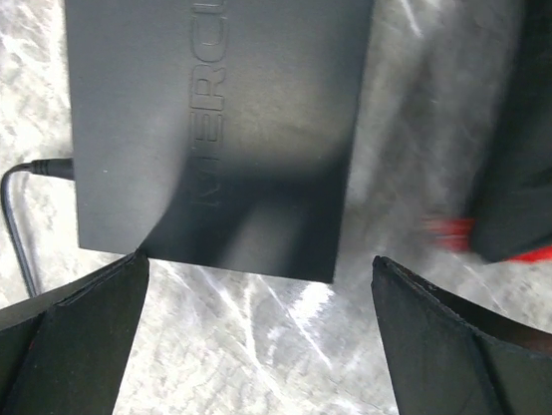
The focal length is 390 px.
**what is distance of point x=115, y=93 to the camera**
5 in

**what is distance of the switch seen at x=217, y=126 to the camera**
5 in

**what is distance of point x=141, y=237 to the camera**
6 in

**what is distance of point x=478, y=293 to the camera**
6 in

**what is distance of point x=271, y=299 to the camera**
7 in

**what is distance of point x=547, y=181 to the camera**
5 in

